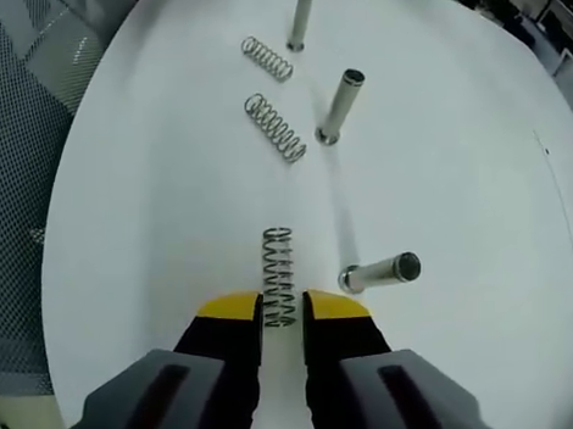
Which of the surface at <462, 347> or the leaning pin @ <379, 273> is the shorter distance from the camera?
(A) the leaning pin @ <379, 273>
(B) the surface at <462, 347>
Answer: A
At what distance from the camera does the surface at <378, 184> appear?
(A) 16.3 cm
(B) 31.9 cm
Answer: A
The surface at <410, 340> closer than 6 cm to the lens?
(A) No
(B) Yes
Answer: A
